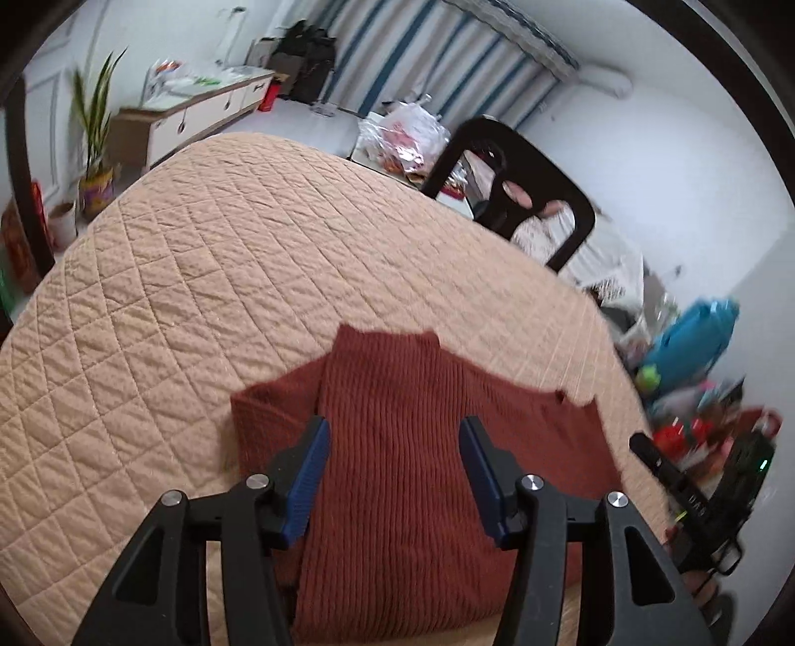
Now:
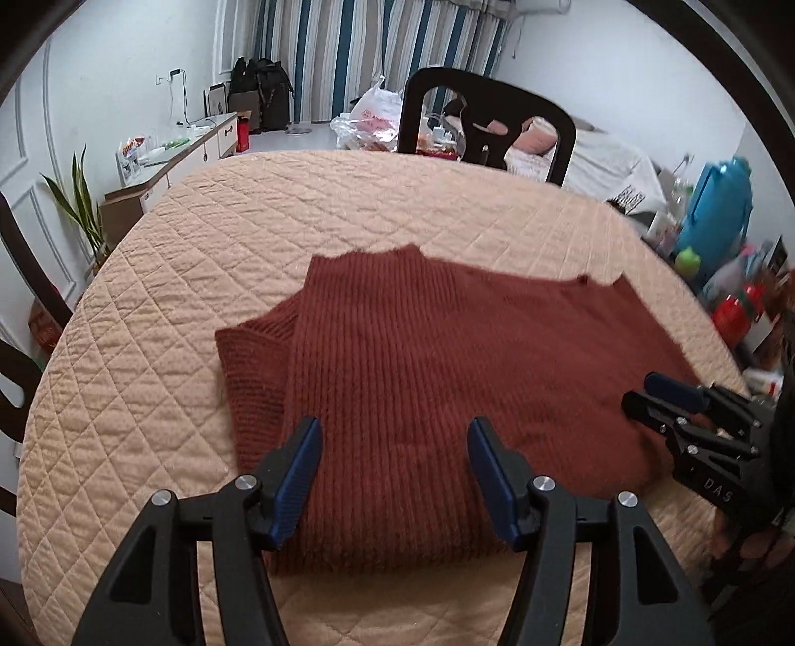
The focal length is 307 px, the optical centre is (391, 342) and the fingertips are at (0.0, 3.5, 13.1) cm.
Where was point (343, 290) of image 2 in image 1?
[368, 377]
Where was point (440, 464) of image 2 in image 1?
[433, 568]
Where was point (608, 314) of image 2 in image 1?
[573, 435]
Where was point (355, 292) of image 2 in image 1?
[379, 383]
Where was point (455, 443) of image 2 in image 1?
[445, 550]
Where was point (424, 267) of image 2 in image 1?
[439, 362]
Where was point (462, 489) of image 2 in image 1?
[445, 590]
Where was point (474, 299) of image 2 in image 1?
[474, 406]
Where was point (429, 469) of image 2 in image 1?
[424, 570]
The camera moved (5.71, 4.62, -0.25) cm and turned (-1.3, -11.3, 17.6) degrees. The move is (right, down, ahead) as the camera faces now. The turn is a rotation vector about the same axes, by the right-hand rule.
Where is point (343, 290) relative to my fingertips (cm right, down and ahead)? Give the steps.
Same point in image 1: (368, 377)
Lens distortion: small
Corrected for the turn = (368, 377) rotated by (1.3, 11.3, -17.6) degrees = (439, 366)
Parallax in x = 439 − 343 = 96 px
Pixels from centre = 439 − 391 = 48 px
Depth = (focal length × move right − pixels from centre × move ahead) ÷ parallax = (307 × 5.71 − 48 × (-0.25)) ÷ 96 = (1752.97 − (-12)) ÷ 96 = 1764.97 ÷ 96 = 18.4 cm
Right of the camera = (x − centre x) × depth ÷ focal length = (343 − 391) × 18.4 ÷ 307 = -2.9 cm
Down from the camera = (y − centre y) × depth ÷ focal length = (290 − 342) × 18.4 ÷ 307 = -3.1 cm
Offset = (right, down, depth) − fingertips = (-2.9, -3.1, 18.4) − (0.0, 3.5, 13.1) = (-2.9, -6.6, 5.3) cm
If I closed now, would that point be between the fingertips? no
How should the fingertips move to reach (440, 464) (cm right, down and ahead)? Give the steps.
Same point in image 1: (433, 568)
Lens distortion: too large to triangulate
Estimated depth ≈ 12.2 cm
Right of the camera ≈ 2.1 cm
Down from the camera ≈ 5.2 cm
Offset = (right, down, depth) − fingertips = (2.1, 5.2, 12.2) − (0.0, 3.5, 13.1) = (2.1, 1.7, -0.9) cm
If I closed now, would that point be between the fingertips? maybe
